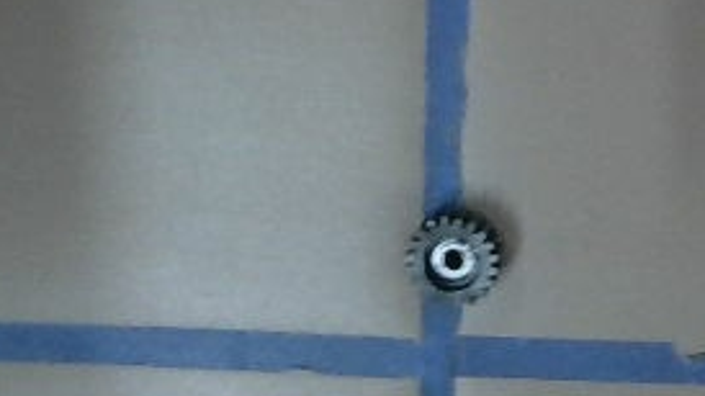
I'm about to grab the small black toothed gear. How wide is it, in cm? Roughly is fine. 2
